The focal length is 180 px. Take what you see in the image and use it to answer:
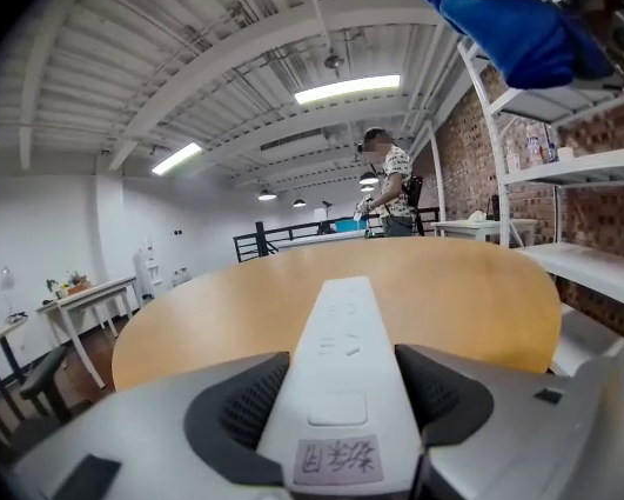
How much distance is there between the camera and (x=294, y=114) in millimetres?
2784

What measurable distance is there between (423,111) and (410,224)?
251.3cm

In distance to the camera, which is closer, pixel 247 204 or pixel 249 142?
pixel 249 142

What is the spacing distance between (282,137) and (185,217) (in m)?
2.80

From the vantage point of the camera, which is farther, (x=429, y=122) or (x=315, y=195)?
(x=315, y=195)

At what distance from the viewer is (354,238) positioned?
4.628 ft

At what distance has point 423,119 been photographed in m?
2.58

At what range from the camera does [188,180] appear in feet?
12.43

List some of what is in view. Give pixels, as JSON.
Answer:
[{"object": "button", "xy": [336, 411]}, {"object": "sticker", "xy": [339, 461]}, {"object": "power strip", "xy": [341, 346]}]

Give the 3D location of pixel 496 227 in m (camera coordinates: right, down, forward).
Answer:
(1.240, -0.185, 0.836)

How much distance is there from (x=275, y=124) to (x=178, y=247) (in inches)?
127.10

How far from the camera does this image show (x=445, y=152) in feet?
7.64

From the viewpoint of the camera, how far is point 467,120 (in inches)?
60.39

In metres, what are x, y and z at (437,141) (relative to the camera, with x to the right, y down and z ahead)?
(2.211, -2.049, 2.520)

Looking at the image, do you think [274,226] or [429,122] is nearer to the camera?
[429,122]

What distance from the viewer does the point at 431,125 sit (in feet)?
8.21

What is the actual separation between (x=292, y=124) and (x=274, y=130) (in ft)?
1.13

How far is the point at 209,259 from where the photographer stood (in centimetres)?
435.6
